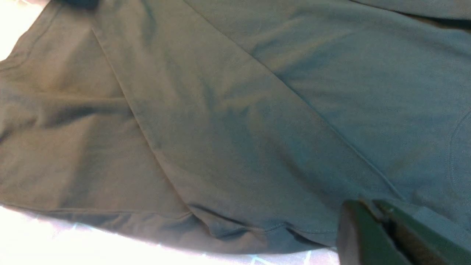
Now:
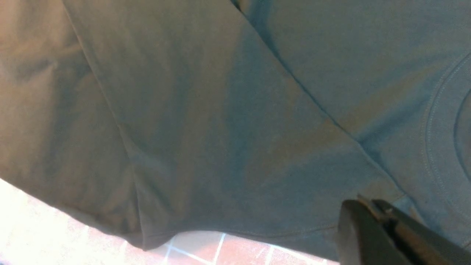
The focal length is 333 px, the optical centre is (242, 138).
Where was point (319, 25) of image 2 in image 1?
[333, 122]
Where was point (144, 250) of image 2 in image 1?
out of view
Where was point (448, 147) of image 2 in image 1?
[450, 235]
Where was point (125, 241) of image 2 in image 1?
out of view
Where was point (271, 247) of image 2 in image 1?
out of view
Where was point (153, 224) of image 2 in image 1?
out of view
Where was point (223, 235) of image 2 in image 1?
out of view
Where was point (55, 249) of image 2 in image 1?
out of view
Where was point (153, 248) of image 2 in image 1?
out of view
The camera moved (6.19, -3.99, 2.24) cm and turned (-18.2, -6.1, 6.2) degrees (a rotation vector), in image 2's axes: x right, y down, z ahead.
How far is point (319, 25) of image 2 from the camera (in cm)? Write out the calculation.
Same point in image 1: (333, 122)
Lens distortion: small
With the camera's turn undone = (333, 122) rotated by (18.2, 6.1, -6.2) degrees = (373, -6)
Disparity in x = 373 - 319 = 54 px
Pixels from centre = 373 - 242 = 131 px
Depth = (focal length * move right - pixels from centre * move ahead) / disparity = (333 * 6.19 - 131 * 2.24) / 54 = (2061.27 - 293.44) / 54 = 1767.83 / 54 = 32.7 cm
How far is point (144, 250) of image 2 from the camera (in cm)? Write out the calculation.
Same point in image 1: out of view, so can't triangulate
Depth by eye ~ 33.7 cm
